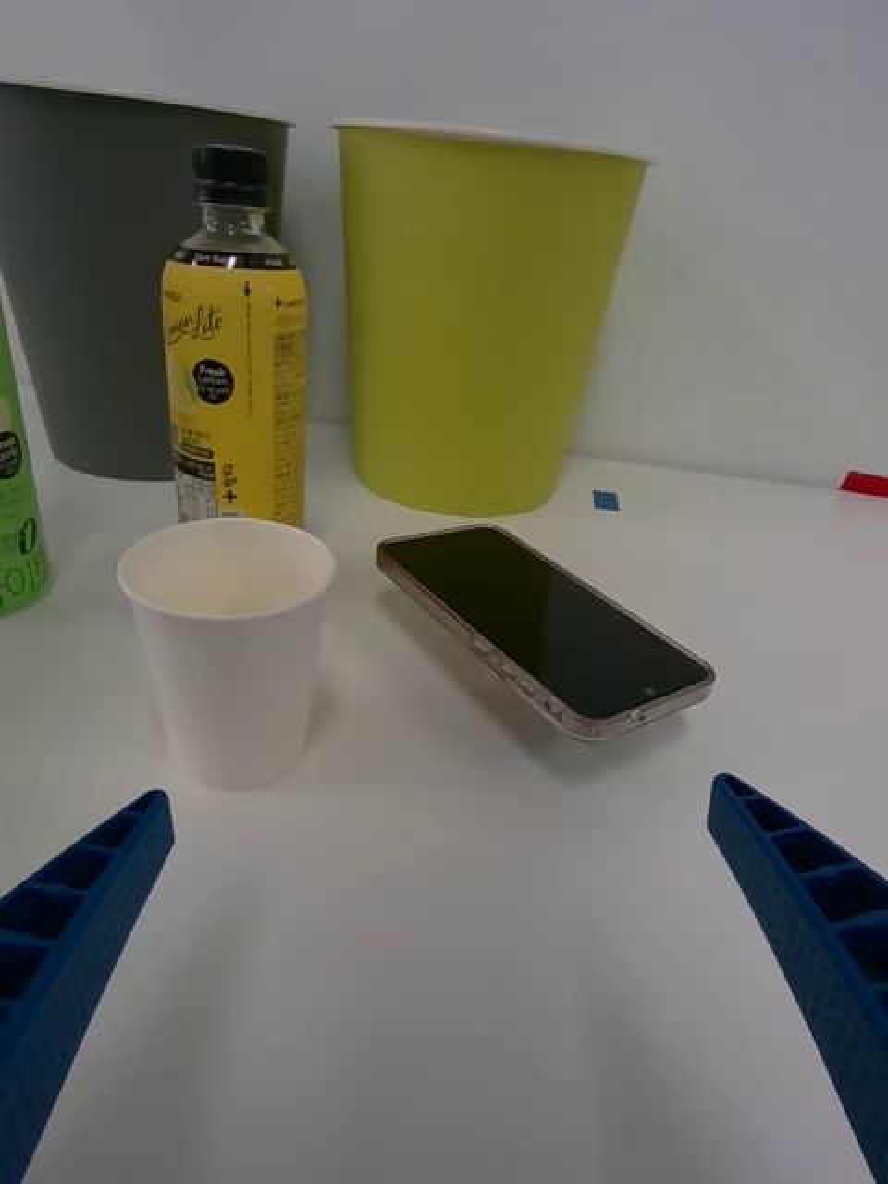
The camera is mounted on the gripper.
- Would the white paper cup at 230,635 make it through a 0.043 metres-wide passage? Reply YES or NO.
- NO
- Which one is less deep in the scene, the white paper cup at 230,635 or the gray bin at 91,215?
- The white paper cup
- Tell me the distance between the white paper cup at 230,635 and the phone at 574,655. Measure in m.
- Approximately 0.144 metres
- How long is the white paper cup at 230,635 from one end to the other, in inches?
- Approximately 3.9 inches
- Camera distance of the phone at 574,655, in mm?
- Approximately 302 millimetres
